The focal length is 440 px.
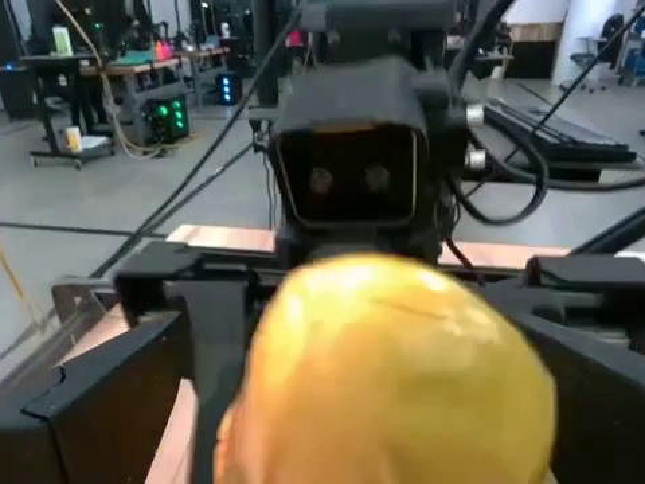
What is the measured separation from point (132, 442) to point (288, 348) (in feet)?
0.128

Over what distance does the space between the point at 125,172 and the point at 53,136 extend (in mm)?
763

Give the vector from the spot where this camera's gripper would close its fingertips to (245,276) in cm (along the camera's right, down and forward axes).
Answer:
(-3.0, -0.9, 3.7)

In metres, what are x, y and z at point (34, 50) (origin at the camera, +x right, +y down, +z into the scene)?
(-2.380, -1.581, 3.427)

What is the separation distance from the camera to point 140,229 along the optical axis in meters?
2.368

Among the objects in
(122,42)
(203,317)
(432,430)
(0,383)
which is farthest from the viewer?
(122,42)

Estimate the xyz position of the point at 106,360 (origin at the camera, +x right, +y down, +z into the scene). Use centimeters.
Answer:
(-3.8, 2.1, 7.4)

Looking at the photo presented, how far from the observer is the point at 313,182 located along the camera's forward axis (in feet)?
0.487

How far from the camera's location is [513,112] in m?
0.930

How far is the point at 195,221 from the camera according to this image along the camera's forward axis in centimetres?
258.6

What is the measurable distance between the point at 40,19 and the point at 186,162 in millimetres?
1591

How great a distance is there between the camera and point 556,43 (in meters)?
4.292

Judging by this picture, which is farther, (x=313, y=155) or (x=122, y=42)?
(x=122, y=42)

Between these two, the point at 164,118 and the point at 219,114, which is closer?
the point at 164,118

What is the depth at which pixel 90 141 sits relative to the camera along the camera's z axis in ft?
11.855

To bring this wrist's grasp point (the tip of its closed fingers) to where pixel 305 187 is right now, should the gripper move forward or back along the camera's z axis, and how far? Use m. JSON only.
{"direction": "forward", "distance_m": 0.040}

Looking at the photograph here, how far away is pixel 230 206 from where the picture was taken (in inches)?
108.23

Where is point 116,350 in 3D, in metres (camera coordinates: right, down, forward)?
(-0.039, 0.020, 0.079)

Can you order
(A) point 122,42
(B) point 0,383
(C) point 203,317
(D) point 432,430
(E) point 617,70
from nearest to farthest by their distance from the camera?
(D) point 432,430 → (C) point 203,317 → (B) point 0,383 → (A) point 122,42 → (E) point 617,70

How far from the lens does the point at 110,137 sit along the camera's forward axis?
3784 millimetres

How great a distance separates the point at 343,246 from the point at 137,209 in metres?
2.843

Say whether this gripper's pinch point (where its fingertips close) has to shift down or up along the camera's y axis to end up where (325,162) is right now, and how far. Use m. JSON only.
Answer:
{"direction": "up", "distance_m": 0.046}

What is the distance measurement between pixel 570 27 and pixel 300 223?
503.2 centimetres

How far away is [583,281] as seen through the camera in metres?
0.131

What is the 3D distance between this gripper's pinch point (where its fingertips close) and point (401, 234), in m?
0.060

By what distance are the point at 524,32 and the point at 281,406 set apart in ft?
16.599

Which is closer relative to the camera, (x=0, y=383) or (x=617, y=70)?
(x=0, y=383)
